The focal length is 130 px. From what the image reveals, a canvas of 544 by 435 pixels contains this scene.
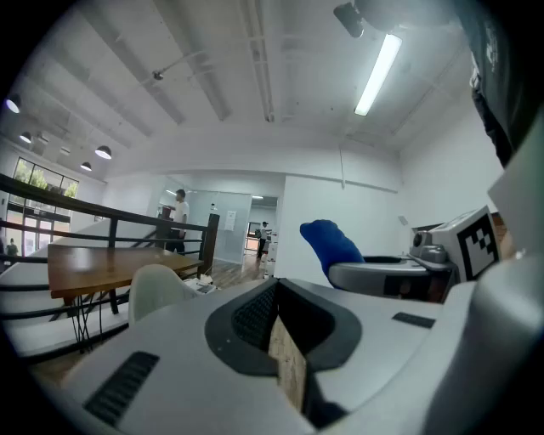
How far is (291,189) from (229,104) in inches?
92.06

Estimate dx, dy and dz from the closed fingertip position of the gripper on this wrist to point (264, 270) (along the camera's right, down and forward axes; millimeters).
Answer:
(-250, 1444, 3312)

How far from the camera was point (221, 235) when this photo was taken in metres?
4.062

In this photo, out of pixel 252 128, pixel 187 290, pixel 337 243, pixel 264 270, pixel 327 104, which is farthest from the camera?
pixel 264 270

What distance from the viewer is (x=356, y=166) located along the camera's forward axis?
209.7 cm

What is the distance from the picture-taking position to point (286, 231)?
6.715 ft

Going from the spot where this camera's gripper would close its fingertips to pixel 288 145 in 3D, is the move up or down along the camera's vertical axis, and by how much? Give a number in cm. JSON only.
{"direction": "up", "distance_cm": 141.6}

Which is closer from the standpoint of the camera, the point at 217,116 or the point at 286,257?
the point at 286,257

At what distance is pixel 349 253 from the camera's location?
126 mm

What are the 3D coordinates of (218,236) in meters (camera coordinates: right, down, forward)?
(-1.846, 0.657, 4.067)

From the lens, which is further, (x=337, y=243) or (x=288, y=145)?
(x=288, y=145)

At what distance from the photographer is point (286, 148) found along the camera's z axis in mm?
2254

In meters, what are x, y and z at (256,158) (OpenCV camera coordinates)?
(-0.319, -1.087, 2.253)

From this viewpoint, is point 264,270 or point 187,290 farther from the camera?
point 264,270

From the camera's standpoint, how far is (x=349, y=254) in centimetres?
12.5

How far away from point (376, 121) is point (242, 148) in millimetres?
2645

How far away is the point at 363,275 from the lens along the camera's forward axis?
0.097m

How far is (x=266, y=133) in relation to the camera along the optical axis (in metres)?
2.363

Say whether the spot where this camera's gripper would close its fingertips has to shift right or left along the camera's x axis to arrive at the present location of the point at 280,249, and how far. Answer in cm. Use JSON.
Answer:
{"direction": "right", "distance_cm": 11.1}

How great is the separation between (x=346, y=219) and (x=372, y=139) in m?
1.932

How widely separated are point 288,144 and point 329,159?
823 mm

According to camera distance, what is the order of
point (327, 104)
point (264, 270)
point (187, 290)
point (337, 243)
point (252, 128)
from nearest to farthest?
point (337, 243)
point (187, 290)
point (327, 104)
point (252, 128)
point (264, 270)

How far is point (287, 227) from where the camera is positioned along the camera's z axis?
205.3 centimetres

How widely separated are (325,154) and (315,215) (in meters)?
1.202

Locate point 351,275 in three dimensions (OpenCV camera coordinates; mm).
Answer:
(75, 56, 106)

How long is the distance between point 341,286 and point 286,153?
2464 mm

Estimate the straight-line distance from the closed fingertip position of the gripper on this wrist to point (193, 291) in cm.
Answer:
80.0
